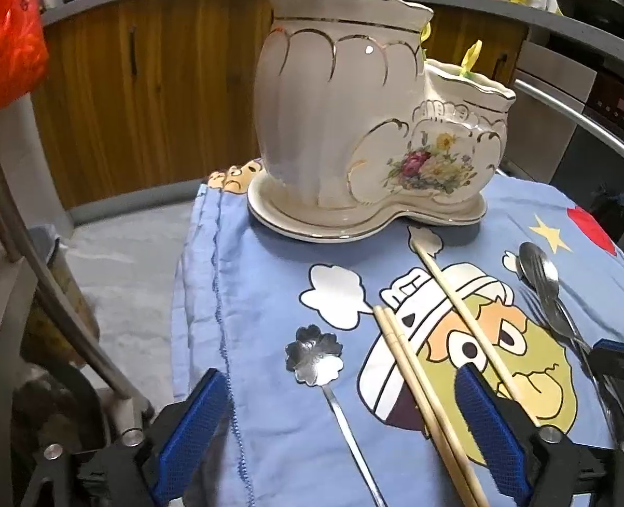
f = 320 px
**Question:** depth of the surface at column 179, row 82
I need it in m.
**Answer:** 0.789 meters or so.

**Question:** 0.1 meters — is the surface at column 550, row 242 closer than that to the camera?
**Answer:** No.

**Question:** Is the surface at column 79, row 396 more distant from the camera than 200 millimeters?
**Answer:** Yes.

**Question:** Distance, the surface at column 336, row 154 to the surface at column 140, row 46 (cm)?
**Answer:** Looks like 89.9 centimeters.

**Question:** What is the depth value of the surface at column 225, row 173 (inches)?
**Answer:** It's about 10.2 inches away.

